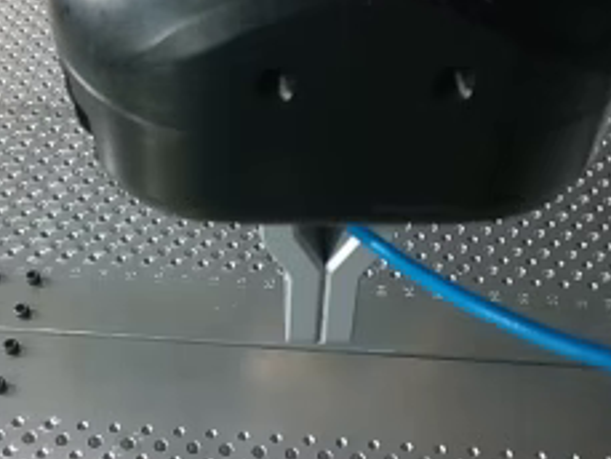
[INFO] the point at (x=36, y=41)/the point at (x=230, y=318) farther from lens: The point at (x=36, y=41).
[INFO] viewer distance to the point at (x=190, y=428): 49.0 centimeters.
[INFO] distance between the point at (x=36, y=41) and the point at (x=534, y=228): 48.2 centimeters.
